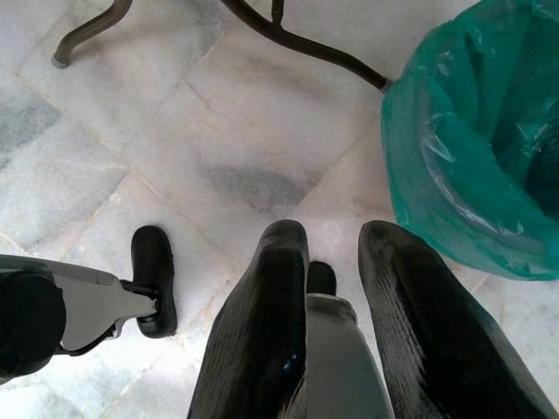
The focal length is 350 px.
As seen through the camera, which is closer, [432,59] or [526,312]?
[432,59]

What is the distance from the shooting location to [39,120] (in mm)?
659

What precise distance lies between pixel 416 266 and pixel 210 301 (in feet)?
1.934

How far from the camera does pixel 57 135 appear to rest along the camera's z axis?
2.147 ft

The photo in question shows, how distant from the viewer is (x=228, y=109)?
2.088 feet

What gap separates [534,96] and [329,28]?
0.359 meters

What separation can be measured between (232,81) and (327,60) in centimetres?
17.7

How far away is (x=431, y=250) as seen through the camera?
0.251 feet

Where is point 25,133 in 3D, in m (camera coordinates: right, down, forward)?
(-0.481, -0.140, 0.659)

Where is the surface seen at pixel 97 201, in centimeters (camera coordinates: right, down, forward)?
(-33.6, -1.1, 64.1)

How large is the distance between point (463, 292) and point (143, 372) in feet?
2.232

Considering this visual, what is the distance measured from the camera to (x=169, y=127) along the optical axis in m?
0.641

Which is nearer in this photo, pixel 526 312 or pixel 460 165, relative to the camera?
pixel 460 165

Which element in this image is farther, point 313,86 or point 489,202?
point 313,86

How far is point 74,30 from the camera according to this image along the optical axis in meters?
0.607

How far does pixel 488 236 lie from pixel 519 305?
0.353 meters

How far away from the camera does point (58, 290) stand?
324 millimetres

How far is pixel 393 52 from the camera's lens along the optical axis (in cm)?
62.4

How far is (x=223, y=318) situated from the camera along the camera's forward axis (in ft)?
0.213

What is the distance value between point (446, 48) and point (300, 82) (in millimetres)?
318

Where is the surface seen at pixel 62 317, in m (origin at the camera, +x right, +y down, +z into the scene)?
(-0.203, 0.102, 0.325)
